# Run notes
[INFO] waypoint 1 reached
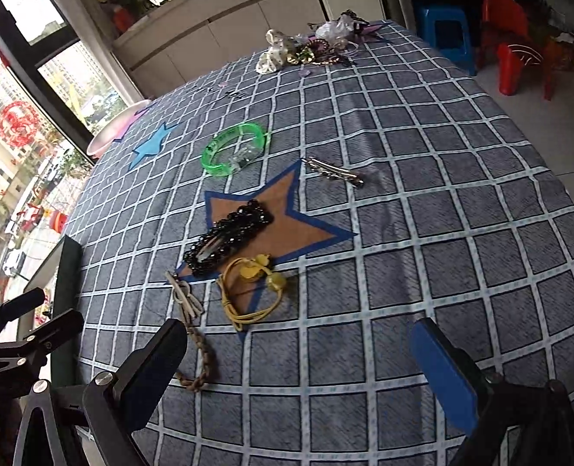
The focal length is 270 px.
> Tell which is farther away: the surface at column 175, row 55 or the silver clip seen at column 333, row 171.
The surface at column 175, row 55
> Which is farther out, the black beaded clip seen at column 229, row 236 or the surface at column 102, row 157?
The surface at column 102, row 157
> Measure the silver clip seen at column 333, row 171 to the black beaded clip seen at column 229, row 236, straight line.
About 98 millimetres
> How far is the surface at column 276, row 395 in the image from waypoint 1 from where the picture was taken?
About 140 millimetres
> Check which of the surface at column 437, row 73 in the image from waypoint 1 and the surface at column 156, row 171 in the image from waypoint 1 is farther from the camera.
The surface at column 156, row 171 in the image from waypoint 1
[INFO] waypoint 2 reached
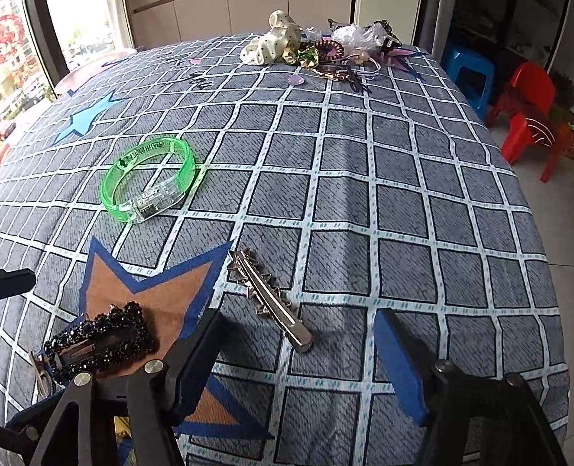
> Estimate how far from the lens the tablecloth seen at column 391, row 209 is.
About 156 millimetres
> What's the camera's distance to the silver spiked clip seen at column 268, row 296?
About 124 millimetres
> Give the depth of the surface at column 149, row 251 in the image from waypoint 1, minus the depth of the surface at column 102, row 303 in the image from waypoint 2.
128 millimetres
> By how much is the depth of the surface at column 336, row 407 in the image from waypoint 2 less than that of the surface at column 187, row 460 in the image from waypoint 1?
30 millimetres
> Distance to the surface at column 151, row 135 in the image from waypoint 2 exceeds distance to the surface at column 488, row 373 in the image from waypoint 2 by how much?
About 113 millimetres
